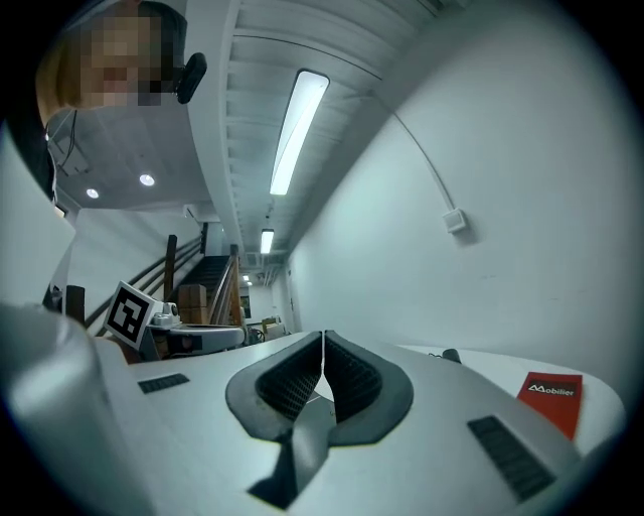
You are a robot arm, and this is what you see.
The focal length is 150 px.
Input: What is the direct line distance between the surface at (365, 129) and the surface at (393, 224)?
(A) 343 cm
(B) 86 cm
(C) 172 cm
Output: B
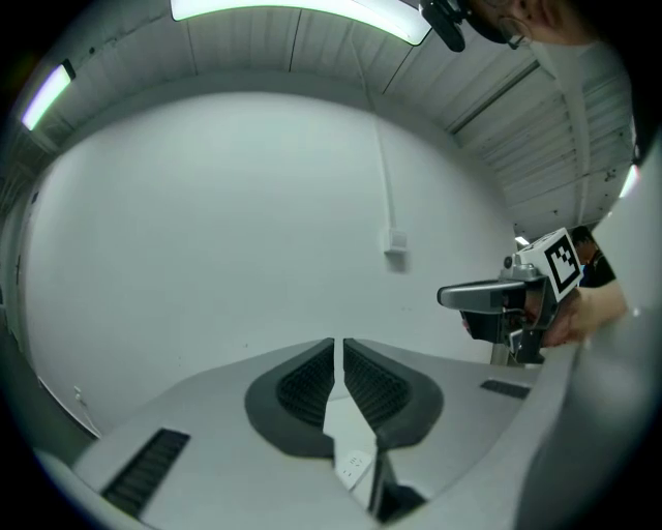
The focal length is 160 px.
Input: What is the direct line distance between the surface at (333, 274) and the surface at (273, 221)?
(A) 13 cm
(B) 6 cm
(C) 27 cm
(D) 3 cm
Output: C
